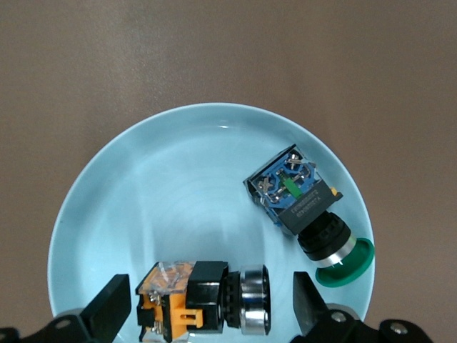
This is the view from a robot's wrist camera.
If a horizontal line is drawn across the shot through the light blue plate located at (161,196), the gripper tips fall below it.
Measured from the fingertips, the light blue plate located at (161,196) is 5.9 cm away.
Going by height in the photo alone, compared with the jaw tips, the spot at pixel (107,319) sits lower.
